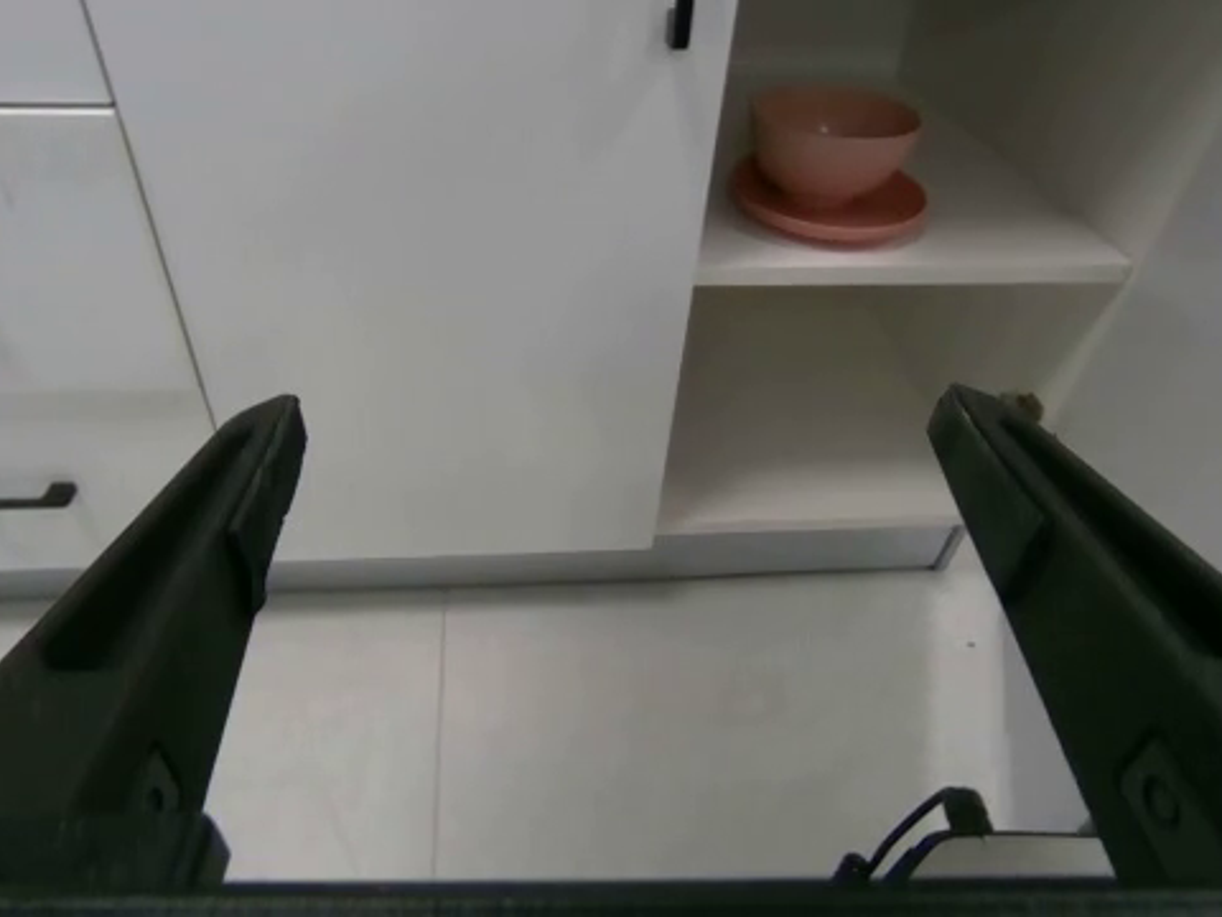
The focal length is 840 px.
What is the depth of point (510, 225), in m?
0.599
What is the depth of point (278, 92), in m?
0.527
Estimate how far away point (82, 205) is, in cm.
56.1
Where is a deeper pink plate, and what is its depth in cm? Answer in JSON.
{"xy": [882, 217], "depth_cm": 69.9}
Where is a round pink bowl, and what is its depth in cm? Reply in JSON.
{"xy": [831, 154], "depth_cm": 67.4}
